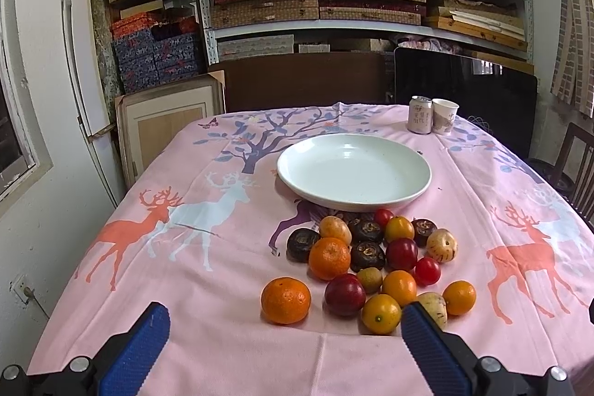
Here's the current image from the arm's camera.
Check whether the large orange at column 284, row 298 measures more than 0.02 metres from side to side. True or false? true
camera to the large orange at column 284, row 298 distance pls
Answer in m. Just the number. 0.248
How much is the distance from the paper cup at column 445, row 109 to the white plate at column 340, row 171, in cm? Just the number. 37.2
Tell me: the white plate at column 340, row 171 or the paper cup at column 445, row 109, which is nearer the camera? white plate
